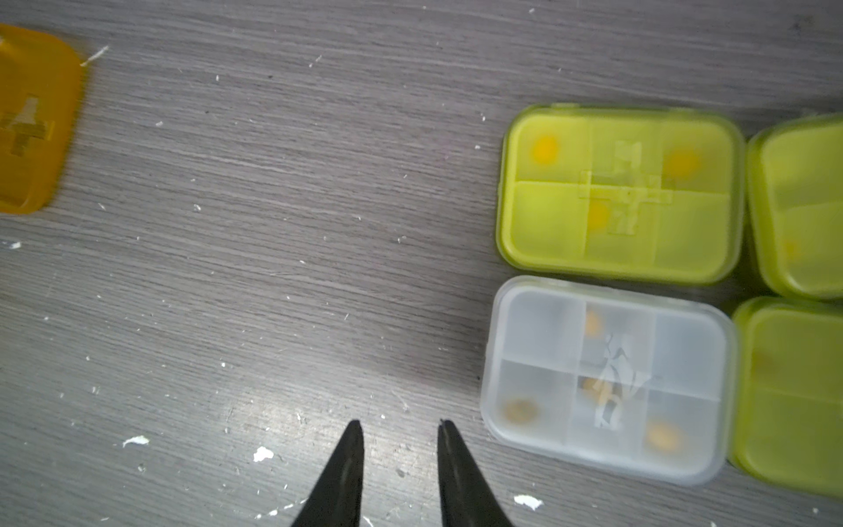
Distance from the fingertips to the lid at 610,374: 8.5 centimeters.
